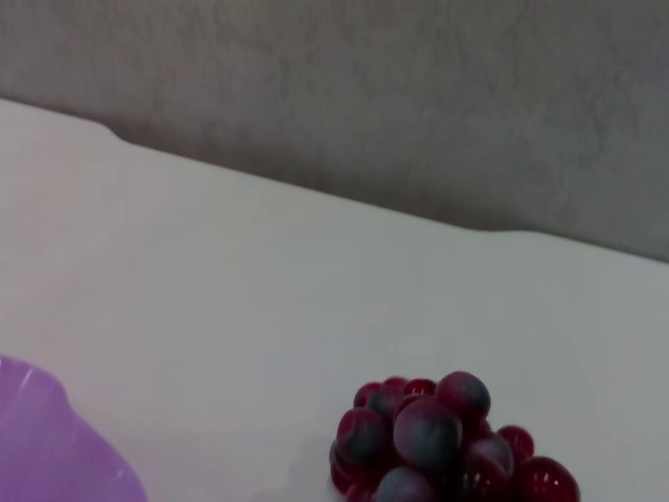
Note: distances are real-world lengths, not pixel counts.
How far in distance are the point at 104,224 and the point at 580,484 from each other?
13.27 inches

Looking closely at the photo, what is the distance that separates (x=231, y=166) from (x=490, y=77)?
242 millimetres

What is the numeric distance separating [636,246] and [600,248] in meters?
0.025

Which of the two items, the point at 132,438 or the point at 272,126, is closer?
the point at 132,438

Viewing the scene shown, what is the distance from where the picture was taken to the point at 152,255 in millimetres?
415

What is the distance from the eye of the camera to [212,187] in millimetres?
508

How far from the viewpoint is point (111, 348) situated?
33.4 cm

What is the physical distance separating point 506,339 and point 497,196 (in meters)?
0.159

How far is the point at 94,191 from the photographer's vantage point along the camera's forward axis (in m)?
0.481

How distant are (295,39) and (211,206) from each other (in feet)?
0.484

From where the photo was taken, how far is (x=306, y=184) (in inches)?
21.95

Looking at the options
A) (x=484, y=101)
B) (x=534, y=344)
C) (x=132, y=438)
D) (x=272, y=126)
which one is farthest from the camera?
(x=272, y=126)

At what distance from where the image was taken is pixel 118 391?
30.9 cm

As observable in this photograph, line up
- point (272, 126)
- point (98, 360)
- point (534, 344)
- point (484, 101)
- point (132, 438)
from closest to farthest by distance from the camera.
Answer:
point (132, 438) → point (98, 360) → point (534, 344) → point (484, 101) → point (272, 126)

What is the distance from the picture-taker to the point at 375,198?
0.540 m

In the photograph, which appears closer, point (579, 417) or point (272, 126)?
point (579, 417)

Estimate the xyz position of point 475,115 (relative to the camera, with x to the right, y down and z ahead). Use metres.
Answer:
(0.101, -0.103, 0.479)

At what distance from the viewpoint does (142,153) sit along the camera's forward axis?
550 mm

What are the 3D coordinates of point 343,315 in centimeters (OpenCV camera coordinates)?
(0.1, 3.8, 38.1)

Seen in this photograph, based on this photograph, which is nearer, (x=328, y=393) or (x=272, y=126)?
(x=328, y=393)

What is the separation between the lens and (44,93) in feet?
2.011

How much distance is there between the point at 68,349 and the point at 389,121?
0.294 m

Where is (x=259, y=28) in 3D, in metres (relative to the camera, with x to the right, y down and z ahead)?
(-0.065, -0.177, 0.505)
